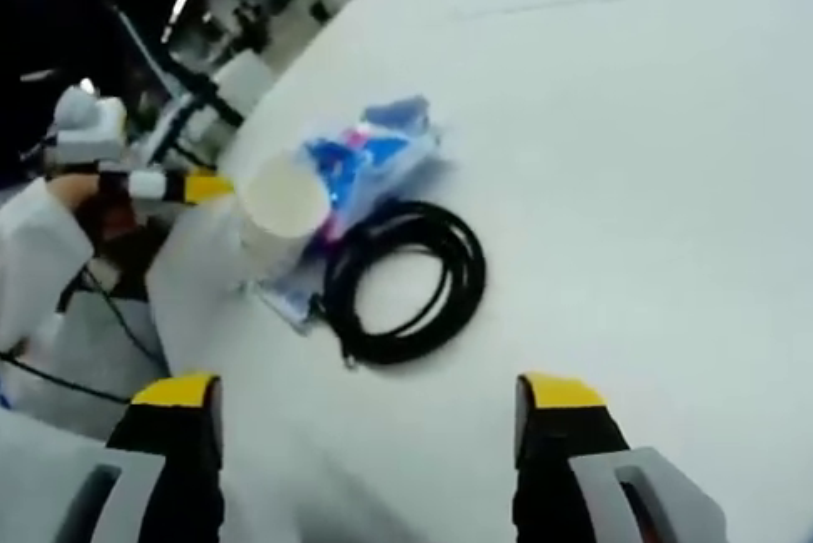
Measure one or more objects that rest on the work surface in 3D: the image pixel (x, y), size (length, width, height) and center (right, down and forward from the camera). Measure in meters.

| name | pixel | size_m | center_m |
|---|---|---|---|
| coiled black cable | [433, 229] | [0.109, 0.102, 0.020] | [-0.005, 0.007, 0.226] |

